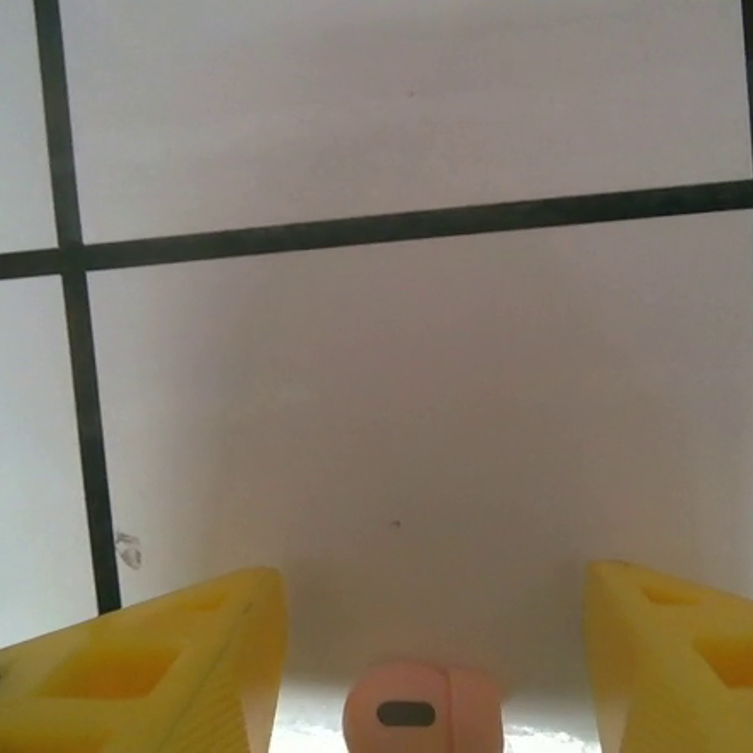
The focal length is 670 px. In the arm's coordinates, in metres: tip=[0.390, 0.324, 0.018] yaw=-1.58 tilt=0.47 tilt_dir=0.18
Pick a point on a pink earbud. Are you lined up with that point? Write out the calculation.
Pink earbud: pixel (422, 716)
Going straight down, the gripper lands at: (435, 589)
Offset right in the image ≈ -0.001 m
Offset up in the image ≈ -0.012 m
Image right, in the arm's axes = (cos(yaw), sin(yaw)) = (cos(-1.58), sin(-1.58)) = (-0.009, -1.000)
Image up, in the arm's axes = (-sin(yaw), cos(yaw)) = (1.000, -0.009)
Move = offset right × image right + offset up × image up = -0.001 × (-0.009, -1.000) + (-0.012) × (1.000, -0.009) = (-0.012, 0.001) m
Goal = tip + move = (0.390, 0.324) + (-0.012, 0.001) = (0.378, 0.325) m
Distance to move = √((-0.012)² + 0.001²) = 0.012 m
Lined up (within 0.02 m)? 0.012 < 0.02, so yes
